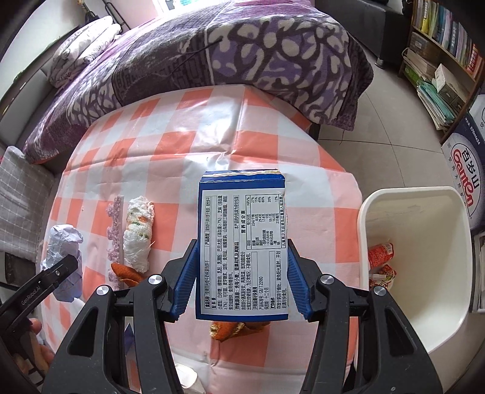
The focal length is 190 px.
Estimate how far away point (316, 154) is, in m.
0.229
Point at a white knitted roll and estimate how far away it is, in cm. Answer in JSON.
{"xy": [139, 233], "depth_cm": 17.7}
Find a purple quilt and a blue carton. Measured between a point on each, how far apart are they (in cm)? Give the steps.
Purple quilt: pixel (212, 61), depth ≈ 28.4 cm
Blue carton: pixel (242, 242), depth ≈ 10.9 cm
Offset across the image ≈ 29.3 cm
Depth offset = 28.4 - 10.9 = 17.5 cm
Total distance = √(offset across the image² + depth offset²) = √(29.3² + 17.5²) = 34.1 cm
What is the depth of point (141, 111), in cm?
30.7
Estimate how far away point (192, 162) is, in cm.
21.5
